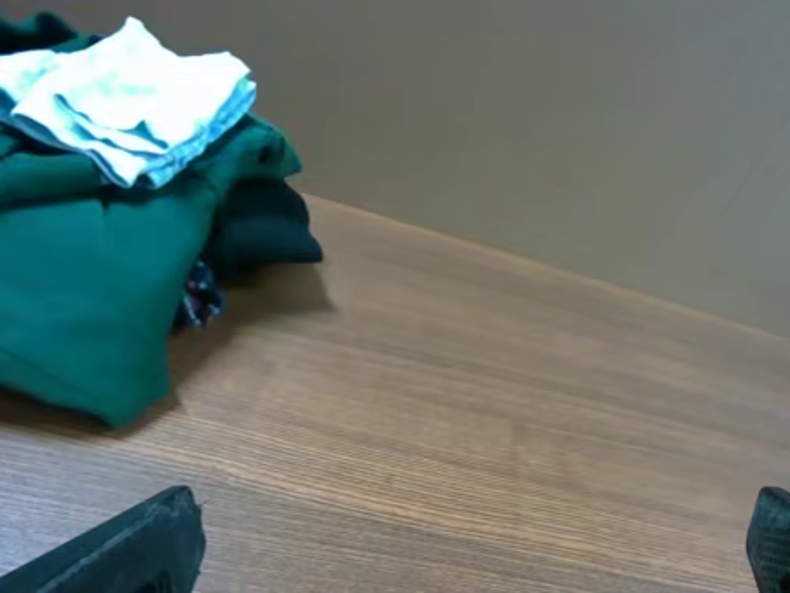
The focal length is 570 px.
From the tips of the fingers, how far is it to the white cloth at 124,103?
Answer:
34.2cm.
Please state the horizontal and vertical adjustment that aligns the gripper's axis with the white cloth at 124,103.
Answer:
20.4cm left / 4.0cm up.
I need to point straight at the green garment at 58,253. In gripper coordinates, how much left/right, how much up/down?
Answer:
21.4cm left / 2.5cm down.
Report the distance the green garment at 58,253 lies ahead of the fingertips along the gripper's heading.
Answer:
19.8cm.
